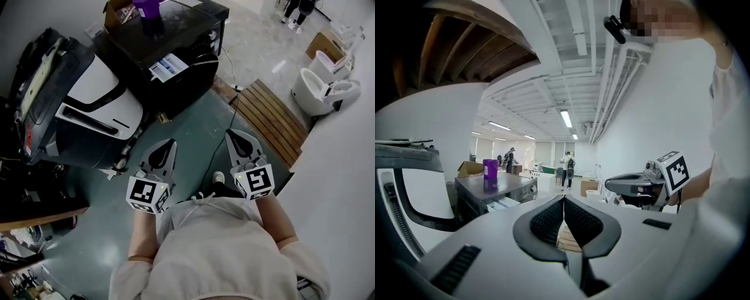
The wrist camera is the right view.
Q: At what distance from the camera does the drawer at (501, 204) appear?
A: Roughly 1.4 feet.
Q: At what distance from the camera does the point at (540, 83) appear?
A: Roughly 4.8 feet.
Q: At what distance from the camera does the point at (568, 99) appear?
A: Roughly 7.2 feet.
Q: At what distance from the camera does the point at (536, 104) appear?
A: Roughly 8.0 feet.
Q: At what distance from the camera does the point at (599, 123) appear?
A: Roughly 8.9 feet.
